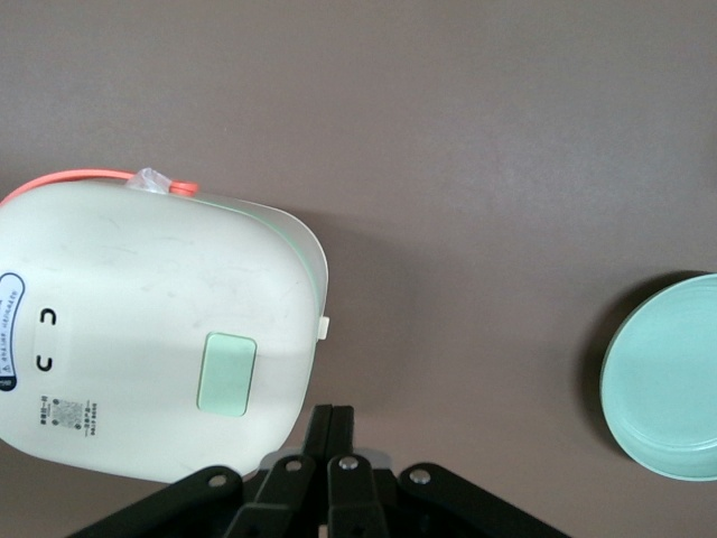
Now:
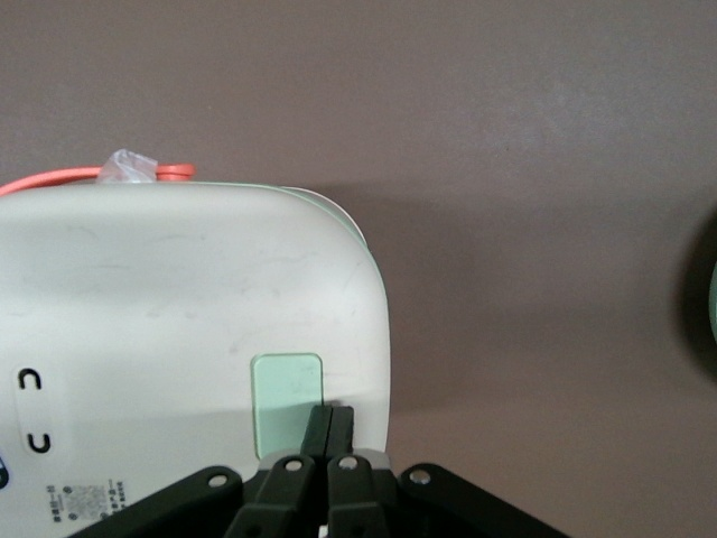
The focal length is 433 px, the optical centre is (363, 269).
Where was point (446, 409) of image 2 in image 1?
[371, 417]
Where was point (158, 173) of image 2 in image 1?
[171, 187]
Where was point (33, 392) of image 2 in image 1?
[48, 326]
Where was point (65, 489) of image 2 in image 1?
[54, 400]
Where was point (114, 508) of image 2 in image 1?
[86, 422]
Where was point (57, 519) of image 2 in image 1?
[43, 422]
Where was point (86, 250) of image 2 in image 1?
[109, 235]
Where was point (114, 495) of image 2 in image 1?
[88, 413]
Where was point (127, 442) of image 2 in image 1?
[106, 375]
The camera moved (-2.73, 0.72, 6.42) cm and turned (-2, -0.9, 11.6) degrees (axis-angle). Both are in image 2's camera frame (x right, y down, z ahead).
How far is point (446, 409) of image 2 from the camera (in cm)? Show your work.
Match in image 1: (371, 417)
Lens distortion: small
Corrected for the turn = (371, 417) rotated by (2, 0.9, -11.6) degrees = (405, 395)
Disparity in x = 405 - 446 = -41 px
Pixels from centre = 405 - 363 = 42 px
Depth = (focal length * move right - pixels from centre * move ahead) / disparity = (433 * (-2.73) - 42 * 6.42) / (-41) = (-1182.09 - 269.64) / (-41) = -1451.73 / (-41) = 35.4 cm
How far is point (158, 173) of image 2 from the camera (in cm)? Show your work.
Match in image 1: (171, 187)
Lens distortion: small
Corrected for the turn = (171, 187) rotated by (2, 0.9, -11.6) degrees = (164, 212)
Disparity in y = 212 - 173 = 39 px
Pixels from centre = 212 - 269 = -57 px
Depth = (focal length * move down - pixels from centre * move ahead) / disparity = (433 * 0.72 - (-57) * 6.42) / 39 = (311.76 - (-365.94)) / 39 = 677.7 / 39 = 17.4 cm
